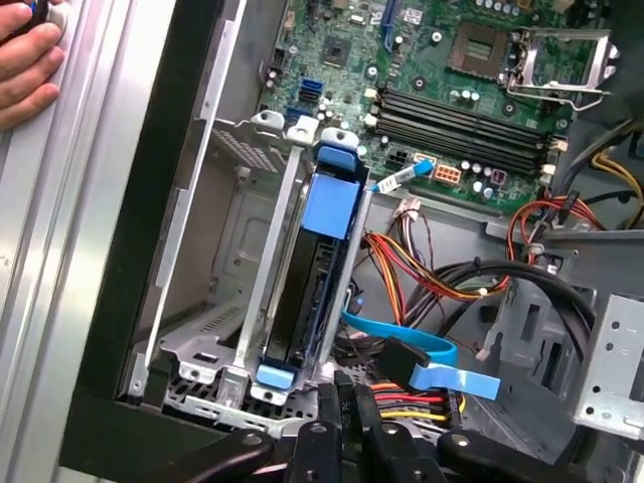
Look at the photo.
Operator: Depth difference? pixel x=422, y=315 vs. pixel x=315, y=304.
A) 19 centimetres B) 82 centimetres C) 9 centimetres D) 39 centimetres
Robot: C
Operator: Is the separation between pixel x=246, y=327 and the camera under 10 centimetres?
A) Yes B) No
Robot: B
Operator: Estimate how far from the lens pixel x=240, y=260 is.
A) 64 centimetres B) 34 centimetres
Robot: B
